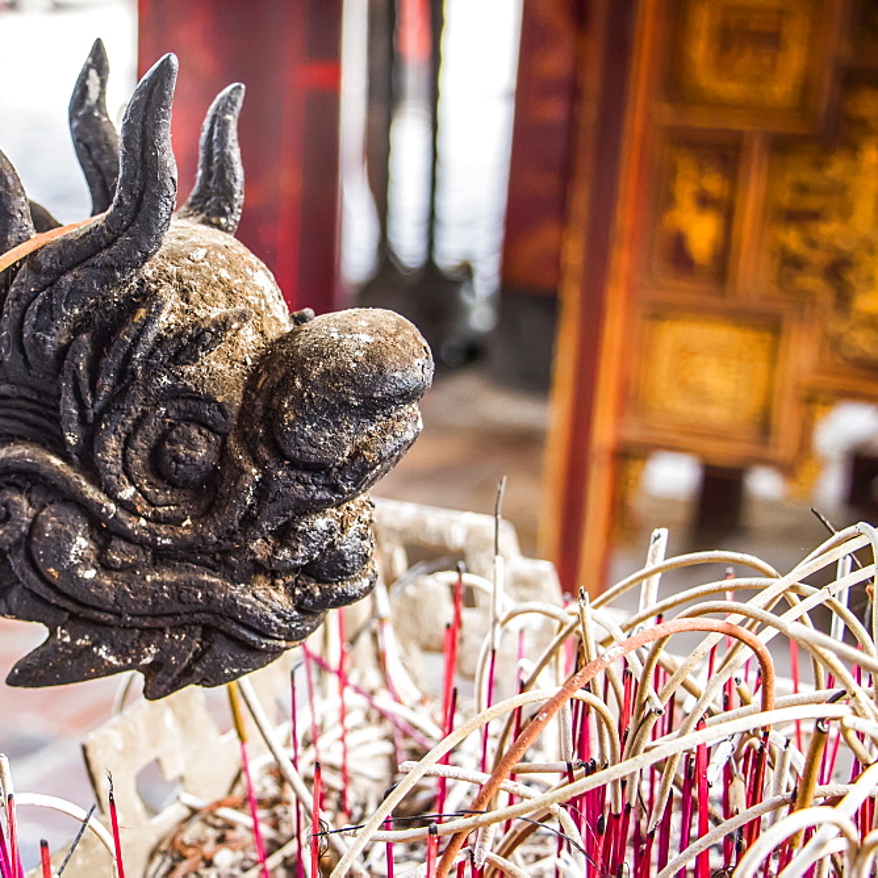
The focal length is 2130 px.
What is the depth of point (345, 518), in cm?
131.9
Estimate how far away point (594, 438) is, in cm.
295.6
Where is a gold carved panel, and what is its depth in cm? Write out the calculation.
Position in the image: (709, 376)
Edge pixels: (642, 367), (773, 385)
Apparent span = √((773 − 642)² + (385 − 367)²) = 132 px
Actual span ≈ 18.0 cm
Depth = focal length × actual span ÷ apparent span = 2130 × 18.0 ÷ 132 = 290.5 cm
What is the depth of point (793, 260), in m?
2.772
